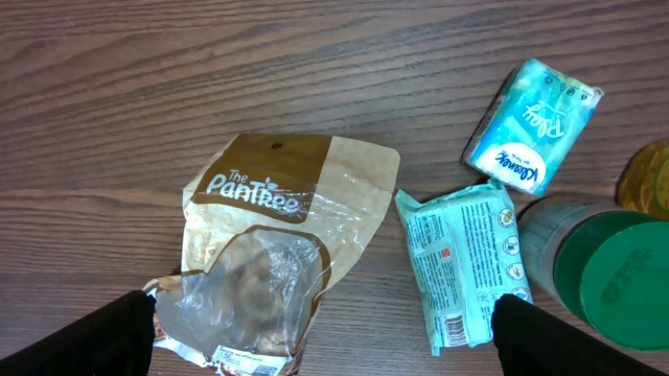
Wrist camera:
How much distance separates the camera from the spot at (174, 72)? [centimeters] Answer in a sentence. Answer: The depth is 25.8cm.
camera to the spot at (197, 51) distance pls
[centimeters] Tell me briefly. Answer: About 25.4cm.
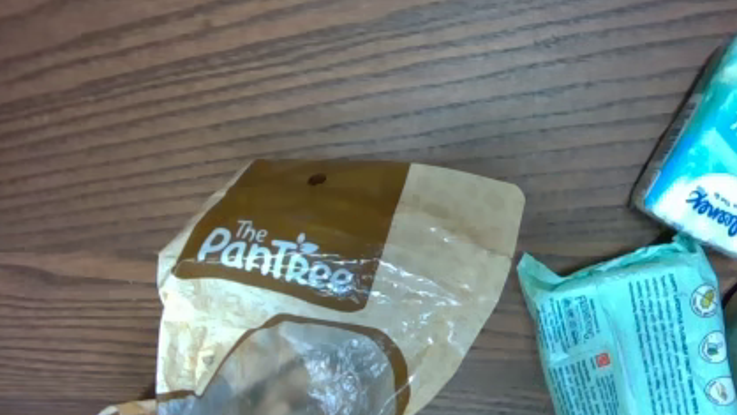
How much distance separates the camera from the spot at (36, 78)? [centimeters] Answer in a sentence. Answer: The depth is 28.2cm.
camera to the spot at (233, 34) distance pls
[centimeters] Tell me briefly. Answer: About 26.4cm.
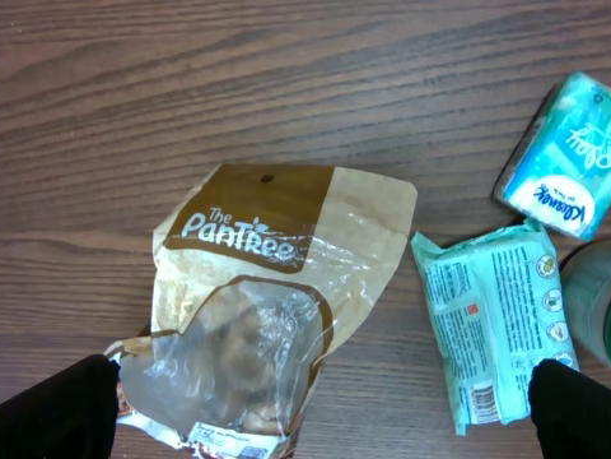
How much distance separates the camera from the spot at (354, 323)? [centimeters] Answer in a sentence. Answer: The depth is 22.3cm.
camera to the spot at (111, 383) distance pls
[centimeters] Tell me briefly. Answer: About 9.6cm.
